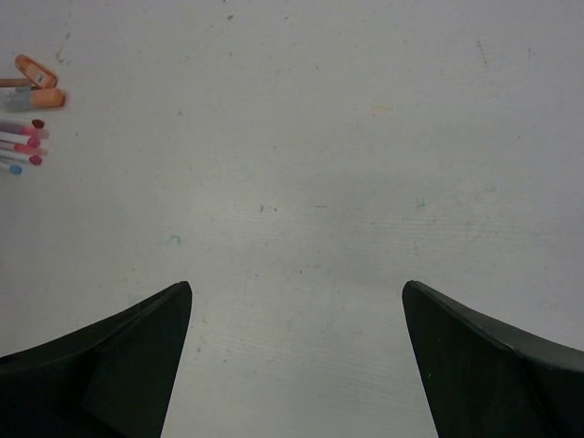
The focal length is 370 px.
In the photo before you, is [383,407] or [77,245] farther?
[77,245]

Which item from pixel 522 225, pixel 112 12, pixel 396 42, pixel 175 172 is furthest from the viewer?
pixel 112 12

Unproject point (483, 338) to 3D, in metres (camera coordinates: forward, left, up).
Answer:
(0.084, -0.045, -0.028)

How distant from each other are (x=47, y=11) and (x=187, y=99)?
301 millimetres

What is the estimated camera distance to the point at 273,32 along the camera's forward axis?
1.343 feet

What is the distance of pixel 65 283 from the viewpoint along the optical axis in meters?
0.453

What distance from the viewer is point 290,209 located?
0.370 meters

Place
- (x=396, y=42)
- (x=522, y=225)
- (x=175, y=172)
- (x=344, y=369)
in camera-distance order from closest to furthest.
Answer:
(x=522, y=225), (x=344, y=369), (x=396, y=42), (x=175, y=172)

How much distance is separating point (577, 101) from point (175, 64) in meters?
0.414

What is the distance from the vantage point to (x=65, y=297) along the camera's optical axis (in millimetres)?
450

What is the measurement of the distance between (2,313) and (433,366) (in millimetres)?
565

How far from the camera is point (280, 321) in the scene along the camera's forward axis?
35.5 centimetres

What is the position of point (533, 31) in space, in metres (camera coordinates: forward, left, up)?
(0.321, -0.213, 0.165)

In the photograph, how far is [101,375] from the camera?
0.081 metres

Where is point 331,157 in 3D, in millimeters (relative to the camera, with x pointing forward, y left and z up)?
(364, -39, 60)

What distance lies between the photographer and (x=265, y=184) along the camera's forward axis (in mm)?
383

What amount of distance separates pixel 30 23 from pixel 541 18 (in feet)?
2.138

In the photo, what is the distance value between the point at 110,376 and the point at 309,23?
40.1cm

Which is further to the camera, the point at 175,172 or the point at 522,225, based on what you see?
the point at 175,172

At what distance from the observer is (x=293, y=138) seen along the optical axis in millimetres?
381

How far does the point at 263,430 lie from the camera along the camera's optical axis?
0.343 metres

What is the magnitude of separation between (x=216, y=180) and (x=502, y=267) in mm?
288
